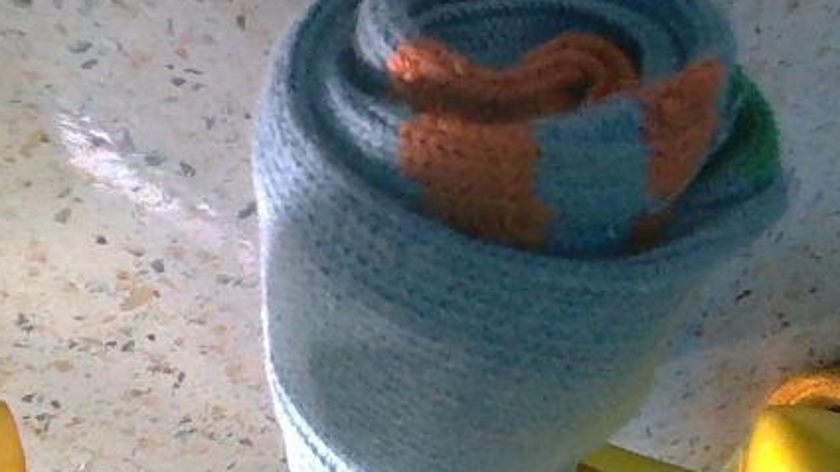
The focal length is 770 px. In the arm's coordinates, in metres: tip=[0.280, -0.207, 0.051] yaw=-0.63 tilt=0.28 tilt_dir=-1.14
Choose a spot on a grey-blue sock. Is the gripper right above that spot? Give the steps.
Grey-blue sock: at (489, 342)
Going straight down, the gripper lands at: (380, 445)
Gap right in the picture ≈ 0.009 m
Gap up in the picture ≈ 0.024 m
Picture right, in the arm's axes = (cos(yaw), sin(yaw)) = (cos(-0.63), sin(-0.63)) = (0.808, -0.589)
Picture up, in the arm's axes = (-sin(yaw), cos(yaw)) = (0.589, 0.808)
Move = gap right × picture right + gap up × picture up = 0.009 × (0.808, -0.589) + 0.024 × (0.589, 0.808) = (0.021, 0.014) m
Goal = tip + move = (0.280, -0.207) + (0.021, 0.014) = (0.301, -0.193) m
Distance to move = √(0.021² + 0.014²) = 0.025 m
Lined up (within 0.02 m)? 0.025 ≥ 0.02, so no
